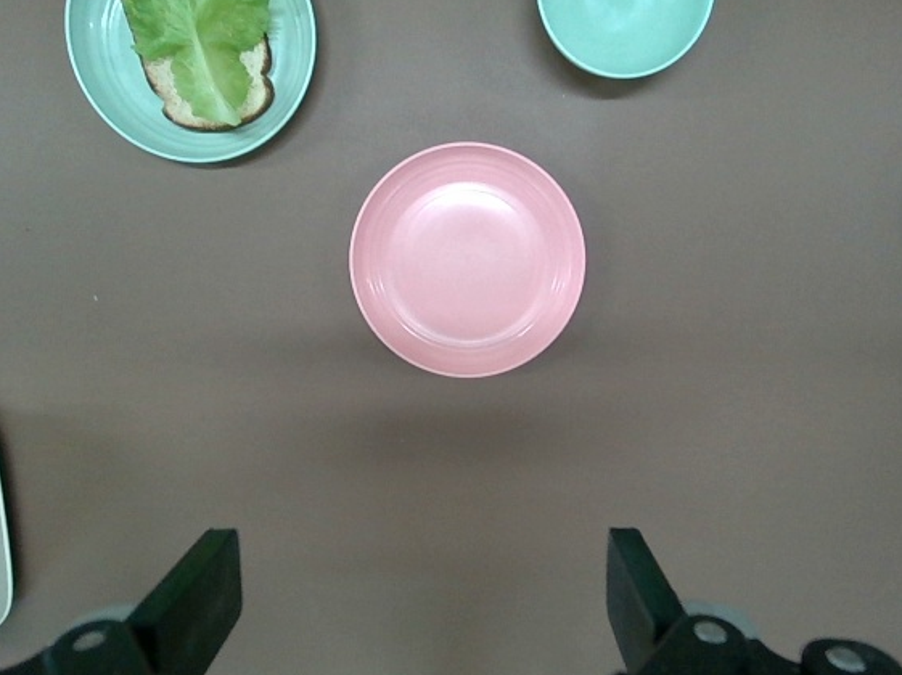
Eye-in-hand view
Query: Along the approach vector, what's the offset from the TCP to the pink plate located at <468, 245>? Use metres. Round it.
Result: Only counting the approach direction, the pink plate located at <468, 245> is forward of the fingertip plane by 0.38 metres.
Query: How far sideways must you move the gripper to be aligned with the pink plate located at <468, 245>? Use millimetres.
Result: The side offset from the fingertips to the pink plate located at <468, 245> works out to 13 millimetres right.
